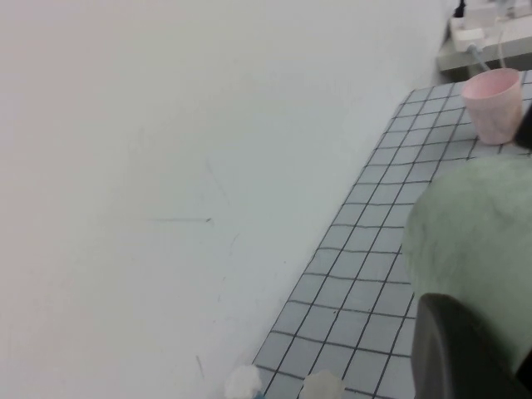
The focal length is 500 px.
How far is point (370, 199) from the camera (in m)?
0.845
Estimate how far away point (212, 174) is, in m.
0.585
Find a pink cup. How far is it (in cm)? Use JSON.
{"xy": [492, 93], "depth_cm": 81.9}
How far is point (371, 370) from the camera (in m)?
0.559
